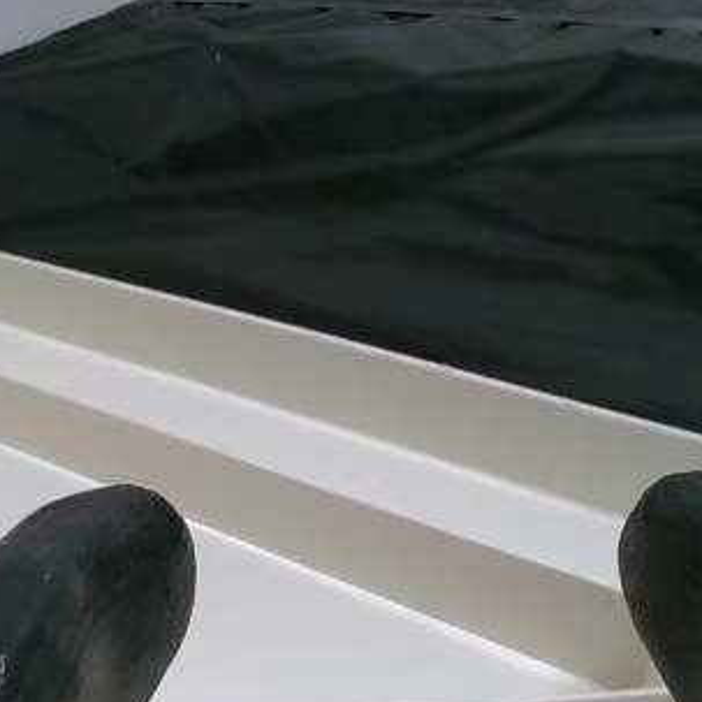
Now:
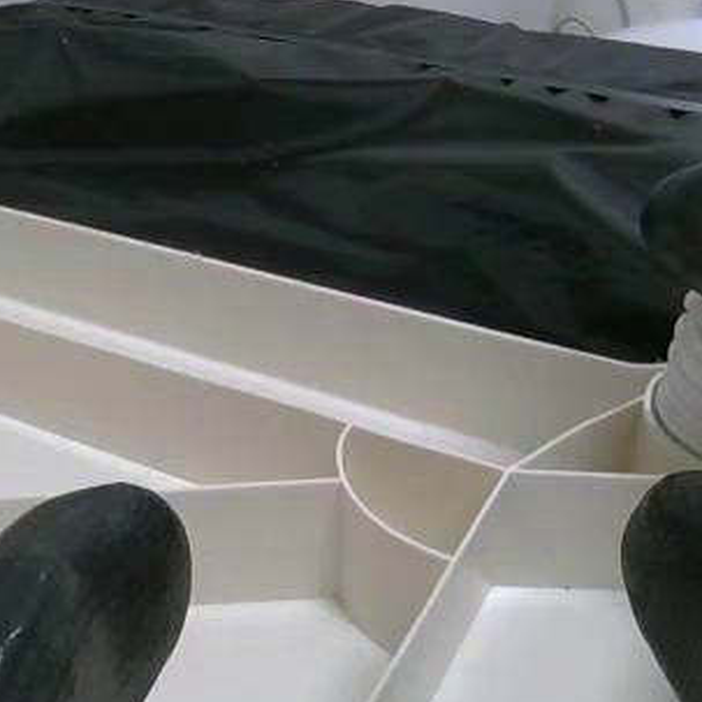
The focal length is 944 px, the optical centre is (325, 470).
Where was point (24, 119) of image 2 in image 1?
[196, 148]
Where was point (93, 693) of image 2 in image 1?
on the gripper
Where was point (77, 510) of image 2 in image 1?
on the gripper
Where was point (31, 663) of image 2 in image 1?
on the gripper
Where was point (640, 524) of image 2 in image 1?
on the gripper
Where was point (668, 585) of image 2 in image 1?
on the gripper
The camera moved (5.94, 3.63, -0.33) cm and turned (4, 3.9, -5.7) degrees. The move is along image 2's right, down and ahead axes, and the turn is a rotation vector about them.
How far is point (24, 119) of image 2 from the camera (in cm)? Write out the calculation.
In image 1: (196, 148)
Lens distortion: small
Without the rotation = (196, 148) rotated by (-4, -3.9, 5.7) degrees = (163, 203)
Parallax in x = 163 - 24 = 139 px
Pixels from centre = 163 - 325 = -162 px
Depth = (focal length * move right - pixels from centre * move ahead) / parallax = (944 * 5.94 - (-162) * (-0.33)) / 139 = (5607.36 - 53.46) / 139 = 5553.9 / 139 = 40.0 cm
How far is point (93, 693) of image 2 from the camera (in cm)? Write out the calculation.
In image 1: it moves with the camera, so can't triangulate
Estimated depth ~ 7.4 cm
